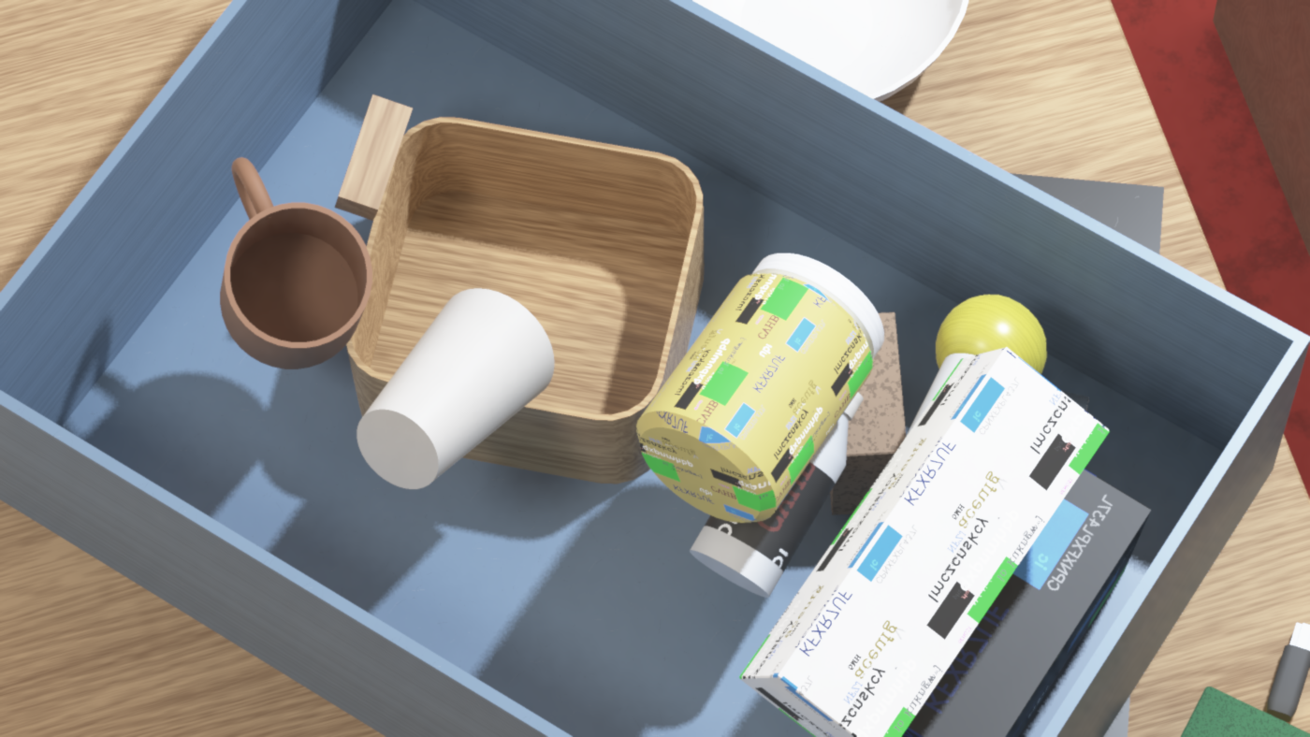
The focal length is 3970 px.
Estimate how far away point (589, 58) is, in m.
2.30
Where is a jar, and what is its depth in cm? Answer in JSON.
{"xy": [761, 388], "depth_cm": 203.8}
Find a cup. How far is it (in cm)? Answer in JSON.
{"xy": [456, 387], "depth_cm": 207.9}
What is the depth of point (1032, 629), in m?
2.09
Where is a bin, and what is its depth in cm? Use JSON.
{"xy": [555, 255], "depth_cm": 229.9}
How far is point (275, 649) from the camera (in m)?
2.17
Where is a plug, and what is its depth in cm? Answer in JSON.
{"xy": [1290, 675], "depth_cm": 216.9}
